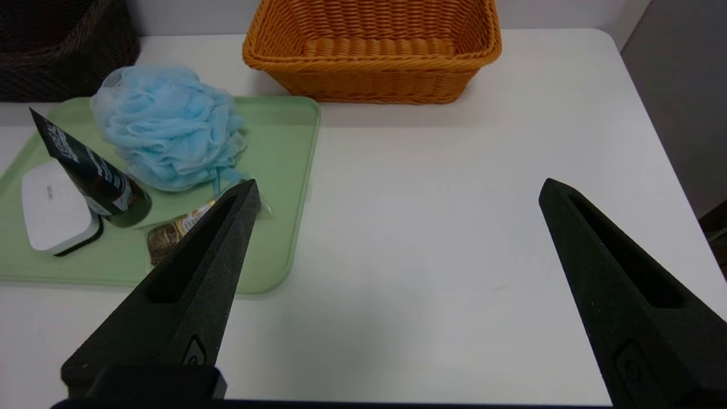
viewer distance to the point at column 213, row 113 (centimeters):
39
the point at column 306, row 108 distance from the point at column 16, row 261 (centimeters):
36
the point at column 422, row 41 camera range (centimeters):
53
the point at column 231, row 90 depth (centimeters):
52
